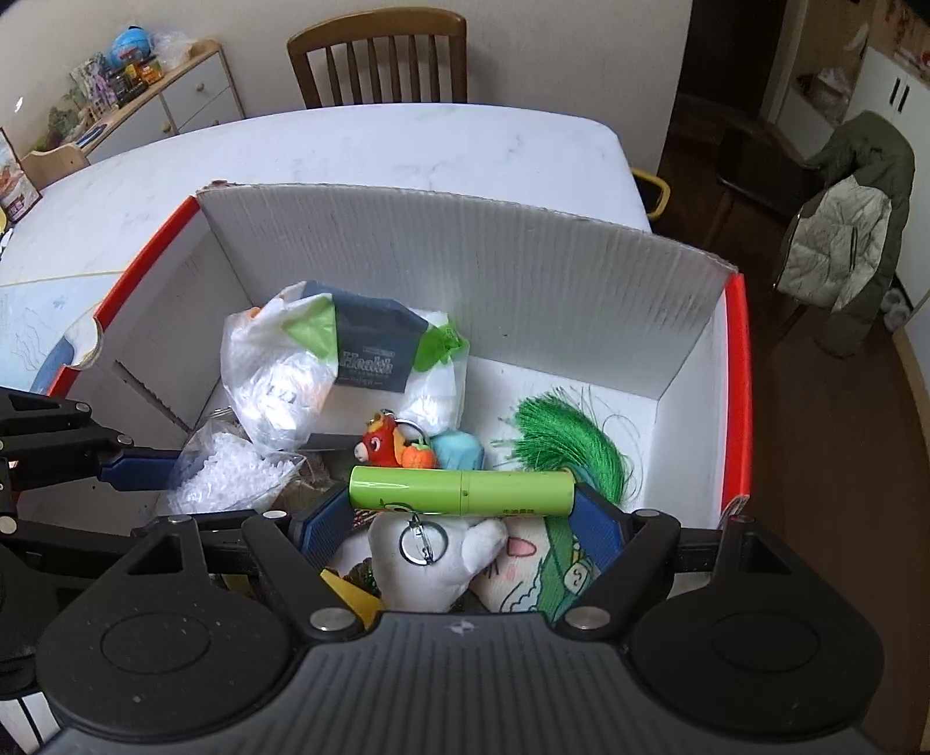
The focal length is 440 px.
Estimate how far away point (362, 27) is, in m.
0.75
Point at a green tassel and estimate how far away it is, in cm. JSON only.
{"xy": [560, 436], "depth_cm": 21.5}
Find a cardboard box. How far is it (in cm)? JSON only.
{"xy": [634, 320], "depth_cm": 18.9}
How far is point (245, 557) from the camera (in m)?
0.08
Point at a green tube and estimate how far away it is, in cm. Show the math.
Location: (424, 491)
Endpoints: (349, 488), (573, 495)
Span in pixels = sqrt((573 - 349)**2 + (495 - 488)**2) = 224 px
Physical span ~ 7.1 cm
Depth = focal length * physical span / span in pixels = 440 * 7.1 / 224 = 13.9 cm
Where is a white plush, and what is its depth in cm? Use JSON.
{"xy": [430, 588], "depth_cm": 14.5}
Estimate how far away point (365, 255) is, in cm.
21.0
